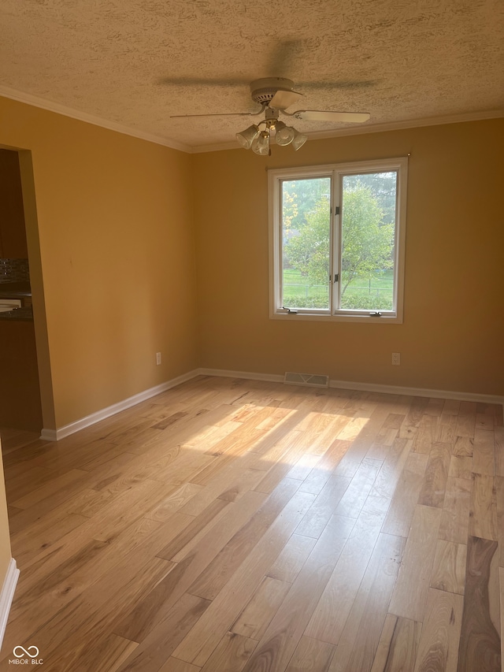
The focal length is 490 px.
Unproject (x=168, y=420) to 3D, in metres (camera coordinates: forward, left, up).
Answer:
(4.18, 0.72, -0.72)

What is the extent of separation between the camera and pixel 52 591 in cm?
209

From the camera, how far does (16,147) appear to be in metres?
3.34

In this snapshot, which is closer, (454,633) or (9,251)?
(454,633)

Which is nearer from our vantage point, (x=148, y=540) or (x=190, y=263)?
(x=148, y=540)

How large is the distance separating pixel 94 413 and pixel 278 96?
9.31 feet

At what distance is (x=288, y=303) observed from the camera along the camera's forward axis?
5160 millimetres

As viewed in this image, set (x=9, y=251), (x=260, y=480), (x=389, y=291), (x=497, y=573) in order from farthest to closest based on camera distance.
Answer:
(x=389, y=291) → (x=9, y=251) → (x=260, y=480) → (x=497, y=573)

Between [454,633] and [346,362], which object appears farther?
[346,362]

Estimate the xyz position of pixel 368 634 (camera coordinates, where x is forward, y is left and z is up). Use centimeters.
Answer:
(182, -43, -111)

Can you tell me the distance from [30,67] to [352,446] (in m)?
3.19

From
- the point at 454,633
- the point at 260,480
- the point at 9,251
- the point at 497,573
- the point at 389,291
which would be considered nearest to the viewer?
the point at 454,633

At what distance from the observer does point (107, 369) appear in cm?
426

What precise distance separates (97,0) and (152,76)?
3.08 ft

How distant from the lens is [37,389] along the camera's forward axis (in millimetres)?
3869

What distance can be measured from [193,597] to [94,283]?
2.74 m

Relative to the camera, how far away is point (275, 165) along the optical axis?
4.92 metres

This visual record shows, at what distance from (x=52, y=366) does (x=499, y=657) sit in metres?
3.22

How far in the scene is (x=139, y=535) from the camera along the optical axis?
2.49 m

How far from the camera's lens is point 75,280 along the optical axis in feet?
12.7

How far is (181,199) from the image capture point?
5188mm

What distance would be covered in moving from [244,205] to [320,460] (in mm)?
2898

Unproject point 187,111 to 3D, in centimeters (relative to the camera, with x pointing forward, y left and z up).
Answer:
(382, 51, 175)
